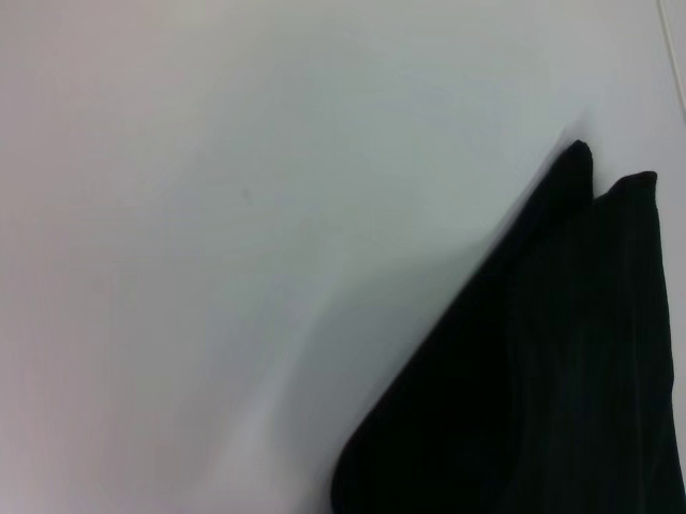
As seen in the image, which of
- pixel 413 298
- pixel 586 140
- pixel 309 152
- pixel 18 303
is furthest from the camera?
pixel 586 140

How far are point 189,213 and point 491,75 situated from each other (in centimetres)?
13.4

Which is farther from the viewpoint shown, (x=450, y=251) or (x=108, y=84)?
(x=450, y=251)

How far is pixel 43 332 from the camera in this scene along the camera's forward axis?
0.124 metres

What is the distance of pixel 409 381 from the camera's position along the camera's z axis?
206 millimetres

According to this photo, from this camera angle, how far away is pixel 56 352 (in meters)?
0.126

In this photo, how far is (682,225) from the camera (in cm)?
39.7

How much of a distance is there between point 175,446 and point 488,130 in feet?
0.497

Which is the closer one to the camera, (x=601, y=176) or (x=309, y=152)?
(x=309, y=152)

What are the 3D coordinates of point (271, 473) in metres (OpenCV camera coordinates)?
(-0.016, 0.055, 0.168)

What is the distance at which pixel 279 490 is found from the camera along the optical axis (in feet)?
0.559

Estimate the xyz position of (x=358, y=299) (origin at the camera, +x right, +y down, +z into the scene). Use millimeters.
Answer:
(7, 11, 188)

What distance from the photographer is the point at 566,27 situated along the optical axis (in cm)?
26.9

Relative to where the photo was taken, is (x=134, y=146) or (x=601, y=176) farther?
(x=601, y=176)

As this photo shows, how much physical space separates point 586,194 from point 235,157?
0.189 m

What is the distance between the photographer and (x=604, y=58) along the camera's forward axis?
0.297m

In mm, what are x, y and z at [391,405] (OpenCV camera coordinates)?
(17, 44, 200)

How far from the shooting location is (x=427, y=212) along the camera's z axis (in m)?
0.209

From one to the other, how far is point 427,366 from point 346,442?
39 millimetres

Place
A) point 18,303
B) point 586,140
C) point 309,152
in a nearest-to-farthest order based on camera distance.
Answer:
point 18,303
point 309,152
point 586,140

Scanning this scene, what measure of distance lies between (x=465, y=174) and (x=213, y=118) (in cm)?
10.4

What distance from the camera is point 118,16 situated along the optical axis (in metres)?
0.130

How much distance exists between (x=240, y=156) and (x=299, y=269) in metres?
0.034
